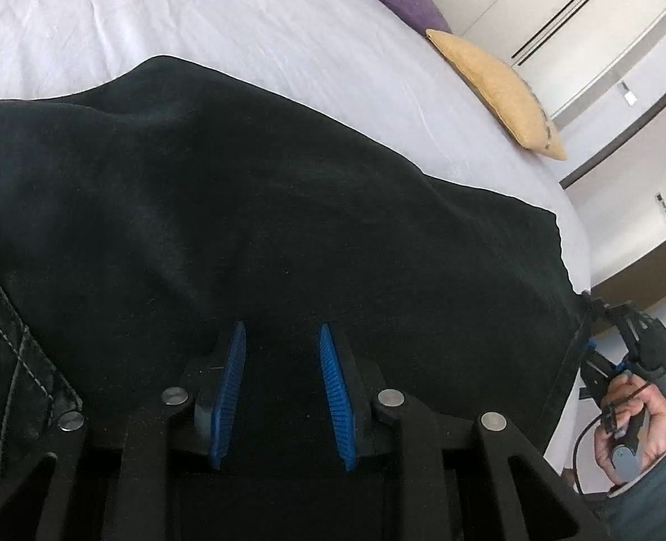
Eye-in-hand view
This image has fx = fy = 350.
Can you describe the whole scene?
A large black cloth item with a stitched section at the left lies across a white-sheeted bed, with a yellow cushion and part of a purple one near the top. Black gripper jaws with blue pads are at the bottom of the view. On the right, a person's hand holds another black device by the edge of the fabric.
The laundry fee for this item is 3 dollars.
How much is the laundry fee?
The laundry fee is 3 dollars.
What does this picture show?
A dark piece of fabric, which looks like a garment, is spread out on a bed with a white sheet, with a gripper's jaws in the foreground.
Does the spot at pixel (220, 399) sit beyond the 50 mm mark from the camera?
yes
